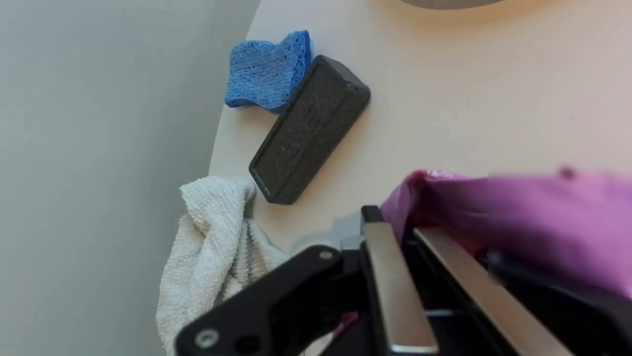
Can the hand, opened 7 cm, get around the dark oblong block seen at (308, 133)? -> Yes
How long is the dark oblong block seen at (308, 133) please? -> About 13 cm
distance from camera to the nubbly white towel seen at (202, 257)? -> About 32 cm
